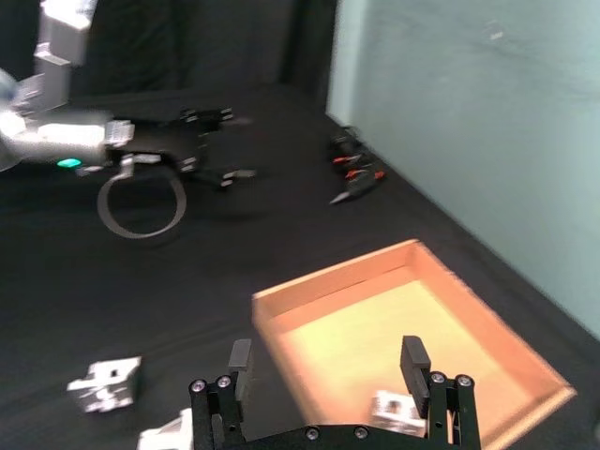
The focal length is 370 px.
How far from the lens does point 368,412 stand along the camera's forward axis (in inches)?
12.22

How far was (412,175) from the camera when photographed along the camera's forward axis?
0.988 meters

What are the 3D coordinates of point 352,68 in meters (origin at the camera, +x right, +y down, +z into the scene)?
(0.157, -0.468, 1.096)

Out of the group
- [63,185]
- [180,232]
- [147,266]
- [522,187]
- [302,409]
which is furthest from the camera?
[522,187]

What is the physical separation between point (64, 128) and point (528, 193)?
76.2cm

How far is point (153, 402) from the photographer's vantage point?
29.9 centimetres

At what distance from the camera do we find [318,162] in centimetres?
61.3

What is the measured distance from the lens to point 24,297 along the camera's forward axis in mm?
360

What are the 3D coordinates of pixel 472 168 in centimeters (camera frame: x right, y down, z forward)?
(38.4, -12.7, 81.2)

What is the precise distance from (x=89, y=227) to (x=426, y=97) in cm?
77.5

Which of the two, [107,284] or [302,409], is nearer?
[302,409]

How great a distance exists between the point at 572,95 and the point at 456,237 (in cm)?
35.0

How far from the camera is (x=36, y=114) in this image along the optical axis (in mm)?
341

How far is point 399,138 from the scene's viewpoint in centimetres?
99.9

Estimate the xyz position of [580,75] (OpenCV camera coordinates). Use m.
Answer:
(0.453, -0.242, 0.589)

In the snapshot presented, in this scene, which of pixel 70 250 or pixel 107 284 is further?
pixel 70 250

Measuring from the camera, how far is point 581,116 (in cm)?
60.1

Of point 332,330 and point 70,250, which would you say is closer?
point 332,330

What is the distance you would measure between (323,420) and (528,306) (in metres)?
0.296

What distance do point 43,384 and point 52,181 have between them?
30.3 cm

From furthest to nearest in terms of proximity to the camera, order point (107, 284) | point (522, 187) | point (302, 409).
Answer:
point (522, 187)
point (107, 284)
point (302, 409)

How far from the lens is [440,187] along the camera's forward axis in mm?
912

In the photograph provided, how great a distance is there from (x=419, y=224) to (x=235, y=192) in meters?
0.263
